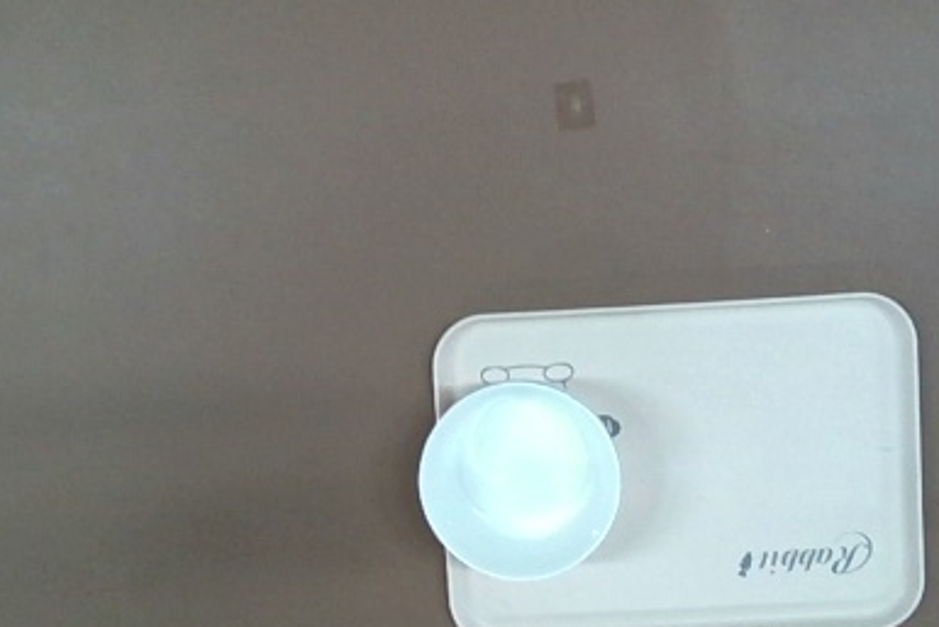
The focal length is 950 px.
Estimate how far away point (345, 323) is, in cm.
61.3
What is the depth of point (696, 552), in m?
0.614
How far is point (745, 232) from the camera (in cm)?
60.0
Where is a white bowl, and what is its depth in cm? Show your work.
Location: (520, 469)
Edge pixels: (420, 481), (618, 481)
Size in the image = 618 - 420 = 198 px
Real size ≈ 11.8 cm
Depth = focal length · real size / size in the image = 950 · 11.8 / 198 = 56.6 cm
